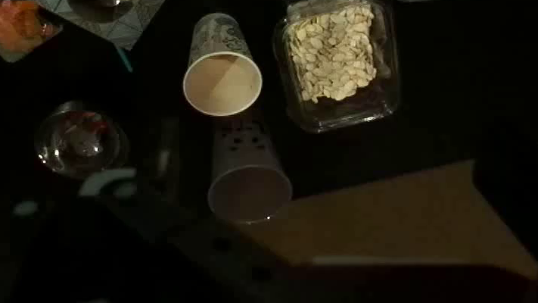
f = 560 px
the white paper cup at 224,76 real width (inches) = 3
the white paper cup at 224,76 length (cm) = 12
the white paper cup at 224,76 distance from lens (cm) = 64
